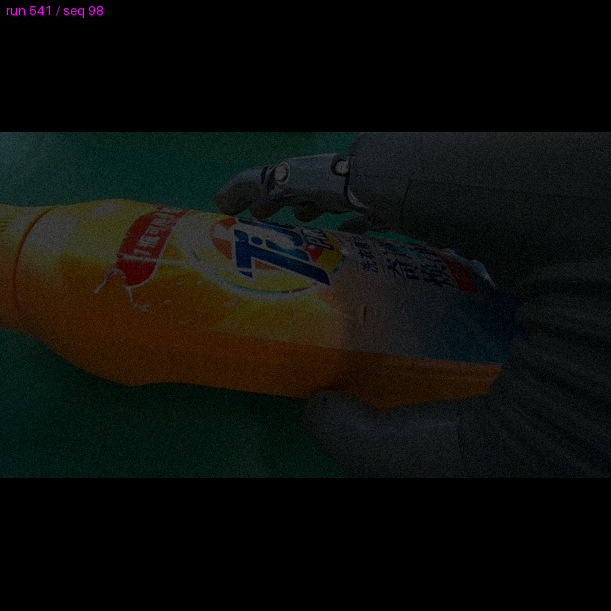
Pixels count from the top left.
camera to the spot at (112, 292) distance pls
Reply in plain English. It's 104 millimetres away.
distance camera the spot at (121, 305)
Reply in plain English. 104 millimetres.
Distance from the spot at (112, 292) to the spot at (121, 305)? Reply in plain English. They're about 6 millimetres apart.
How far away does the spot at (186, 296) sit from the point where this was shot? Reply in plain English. Close to 106 millimetres.
